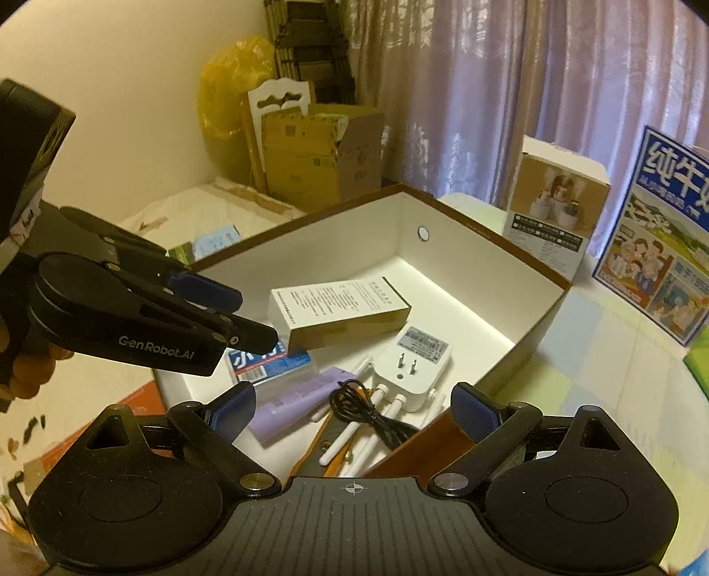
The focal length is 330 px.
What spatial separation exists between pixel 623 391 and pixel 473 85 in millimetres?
1384

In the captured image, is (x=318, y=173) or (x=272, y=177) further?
(x=272, y=177)

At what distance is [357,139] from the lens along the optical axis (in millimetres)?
1023

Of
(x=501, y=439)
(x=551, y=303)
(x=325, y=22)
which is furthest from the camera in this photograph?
(x=325, y=22)

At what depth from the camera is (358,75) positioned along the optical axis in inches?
59.64

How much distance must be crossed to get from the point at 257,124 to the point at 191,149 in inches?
16.11

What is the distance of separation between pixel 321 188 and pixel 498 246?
0.894 m

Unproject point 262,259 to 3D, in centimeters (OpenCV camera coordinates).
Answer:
(-9.8, -4.9, 33.9)

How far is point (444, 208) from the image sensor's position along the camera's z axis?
369 mm

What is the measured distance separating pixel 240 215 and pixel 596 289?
3.724 ft

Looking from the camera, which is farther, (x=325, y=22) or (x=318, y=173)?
(x=325, y=22)

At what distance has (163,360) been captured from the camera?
0.110 metres

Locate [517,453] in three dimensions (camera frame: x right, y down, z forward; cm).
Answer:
(4.1, 3.7, 7.1)

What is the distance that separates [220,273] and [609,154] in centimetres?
138.2

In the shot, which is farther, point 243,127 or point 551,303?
point 243,127

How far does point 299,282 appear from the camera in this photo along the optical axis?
15.52 inches

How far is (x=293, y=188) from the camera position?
3.919 ft

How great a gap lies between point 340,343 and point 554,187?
344 mm

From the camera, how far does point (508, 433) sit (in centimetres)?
7.4

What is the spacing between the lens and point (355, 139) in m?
1.013

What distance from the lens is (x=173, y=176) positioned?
1.295 metres

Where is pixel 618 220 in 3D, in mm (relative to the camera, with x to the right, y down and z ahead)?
(406, -132, 380)

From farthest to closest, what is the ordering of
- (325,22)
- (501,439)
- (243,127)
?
(325,22)
(243,127)
(501,439)
